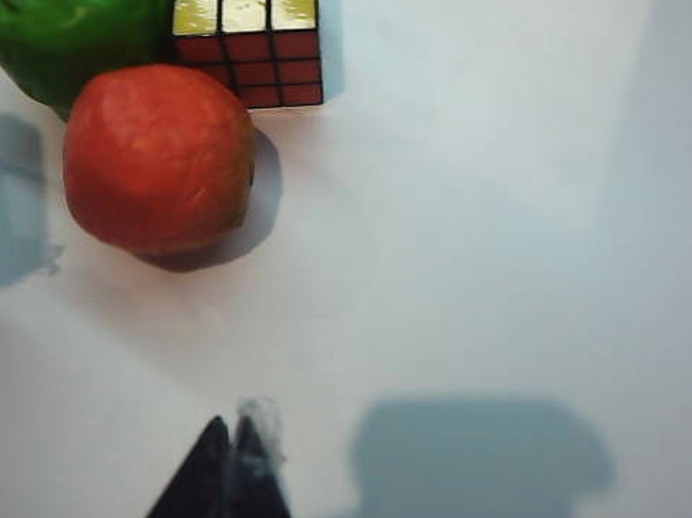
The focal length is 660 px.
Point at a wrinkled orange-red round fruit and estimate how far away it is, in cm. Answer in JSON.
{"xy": [158, 158], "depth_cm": 21.4}
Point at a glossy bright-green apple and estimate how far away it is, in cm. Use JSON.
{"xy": [71, 5], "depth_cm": 24.4}
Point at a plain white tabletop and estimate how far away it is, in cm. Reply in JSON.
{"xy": [491, 204], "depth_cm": 27.6}
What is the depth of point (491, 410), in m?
0.24
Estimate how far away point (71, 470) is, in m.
0.25
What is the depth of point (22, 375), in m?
0.26
